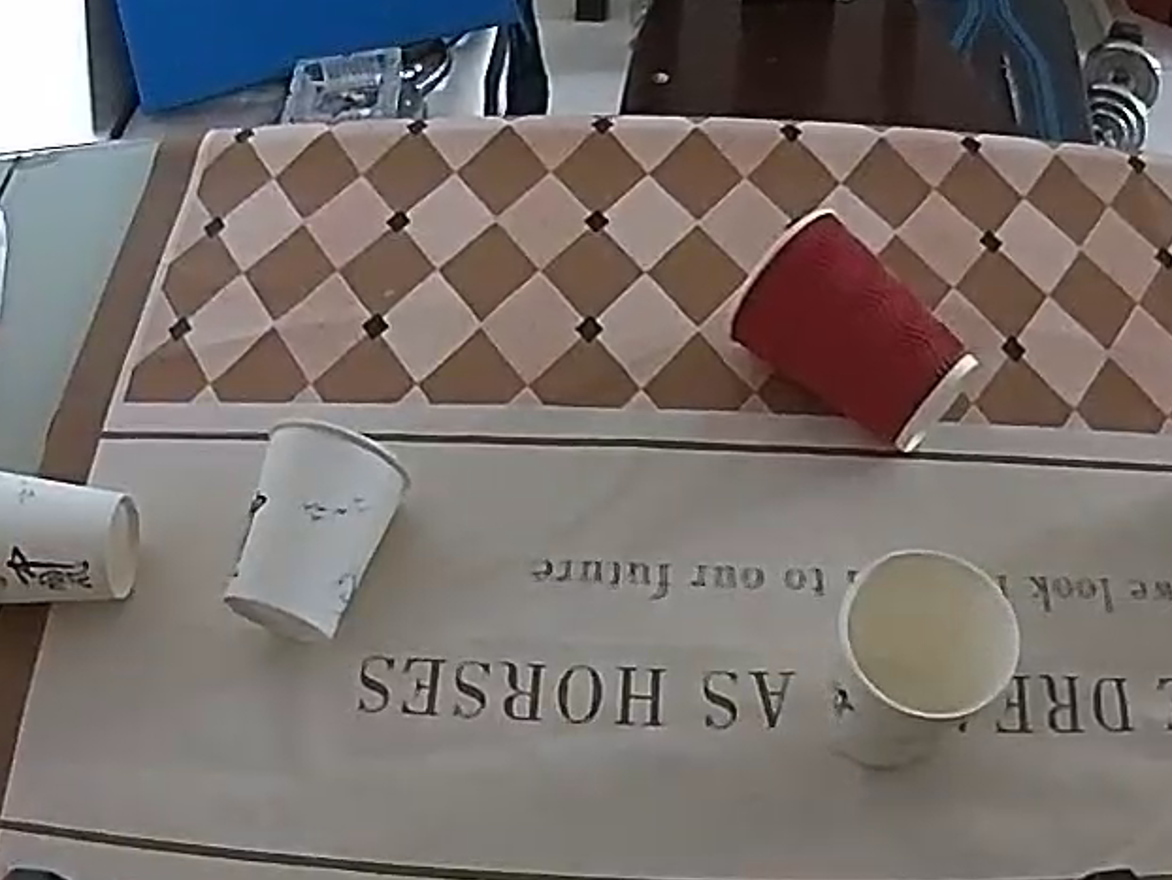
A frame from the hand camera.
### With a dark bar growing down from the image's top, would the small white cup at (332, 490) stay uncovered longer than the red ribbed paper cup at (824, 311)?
yes

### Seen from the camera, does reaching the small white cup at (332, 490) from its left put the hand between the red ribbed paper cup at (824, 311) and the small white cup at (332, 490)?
no

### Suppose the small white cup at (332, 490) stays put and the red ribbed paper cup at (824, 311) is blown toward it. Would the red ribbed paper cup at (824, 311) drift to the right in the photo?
no

